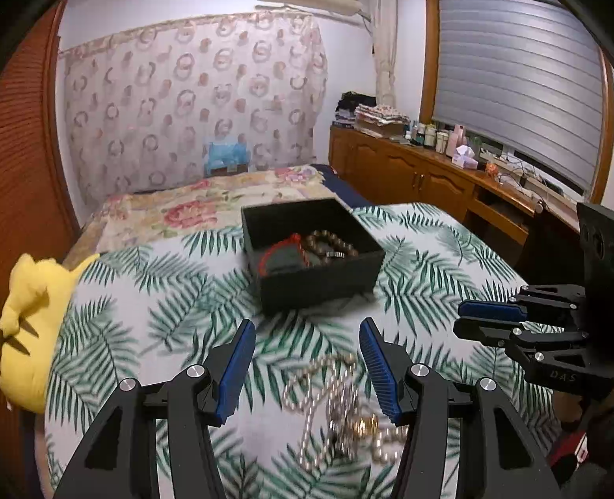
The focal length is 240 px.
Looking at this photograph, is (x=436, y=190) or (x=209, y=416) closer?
(x=209, y=416)

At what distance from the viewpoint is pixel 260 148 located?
1982 millimetres

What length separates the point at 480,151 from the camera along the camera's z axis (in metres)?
1.250

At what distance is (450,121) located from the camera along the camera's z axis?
145.5cm

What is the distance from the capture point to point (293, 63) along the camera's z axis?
1.637 m

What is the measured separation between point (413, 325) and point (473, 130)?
5.904 ft

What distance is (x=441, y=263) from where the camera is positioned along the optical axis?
31.6 cm

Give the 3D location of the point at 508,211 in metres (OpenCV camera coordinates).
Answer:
(1.050, -0.217, 0.930)

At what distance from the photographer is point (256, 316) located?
0.231m

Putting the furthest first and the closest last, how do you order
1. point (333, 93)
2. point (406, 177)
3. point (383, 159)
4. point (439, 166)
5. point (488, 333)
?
point (333, 93)
point (383, 159)
point (406, 177)
point (439, 166)
point (488, 333)

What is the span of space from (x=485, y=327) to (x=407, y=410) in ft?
0.382

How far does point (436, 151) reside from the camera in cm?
146.8

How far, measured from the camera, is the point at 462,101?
1279 mm

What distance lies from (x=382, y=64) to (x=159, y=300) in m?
2.338

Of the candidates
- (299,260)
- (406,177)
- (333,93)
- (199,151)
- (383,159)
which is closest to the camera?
(299,260)

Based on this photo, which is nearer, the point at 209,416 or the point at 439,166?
the point at 209,416

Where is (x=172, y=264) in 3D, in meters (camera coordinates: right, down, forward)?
(-0.177, 0.018, 0.285)

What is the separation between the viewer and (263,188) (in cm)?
124.6

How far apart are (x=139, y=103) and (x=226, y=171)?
38.65 inches

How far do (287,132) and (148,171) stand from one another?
4.101ft

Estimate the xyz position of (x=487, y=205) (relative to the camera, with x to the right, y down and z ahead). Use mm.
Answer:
(942, -245, 1002)

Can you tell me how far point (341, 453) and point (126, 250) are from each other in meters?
0.383
